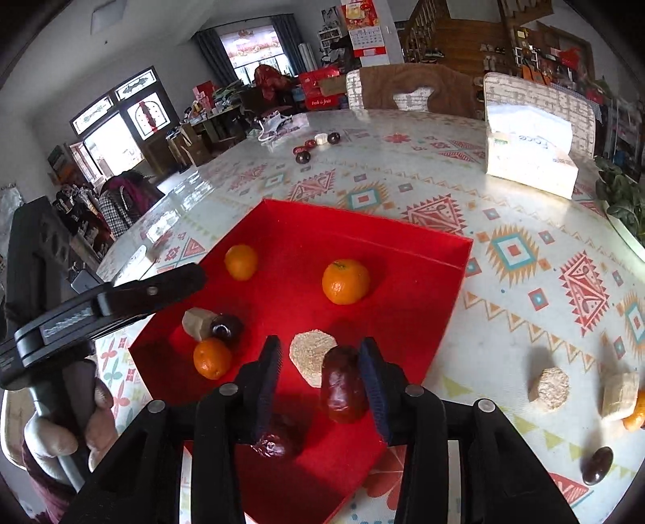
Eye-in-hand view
- Pixel (509, 184): how much farther than pixel (335, 441)? (in inches)
- 4.2 inches.
- quick q: the red tray at (423, 258) farther from cam than the red date at (343, 383)? (yes/no)
- Yes.
- Camera-to-pixel (442, 255) range? (in inches)
- 7.4 inches.
- Which sits further from the lens, pixel (469, 355) or pixel (505, 191)?
- Pixel (505, 191).
